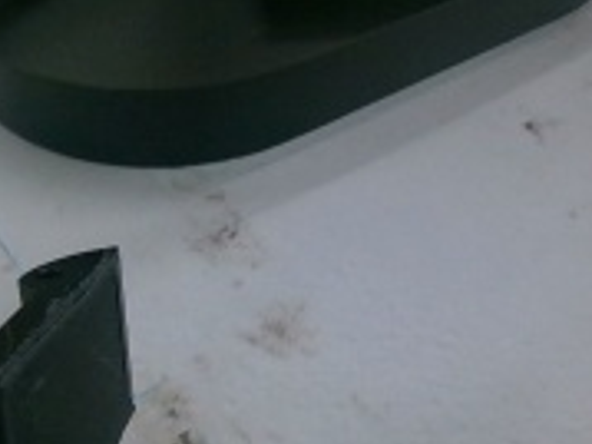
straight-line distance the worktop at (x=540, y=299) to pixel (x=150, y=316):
4.3 in
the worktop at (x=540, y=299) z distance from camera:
8.0 in
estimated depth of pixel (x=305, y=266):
8.2 in
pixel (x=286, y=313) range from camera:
7.8 in
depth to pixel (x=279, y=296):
7.9 in
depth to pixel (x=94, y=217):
8.7 in
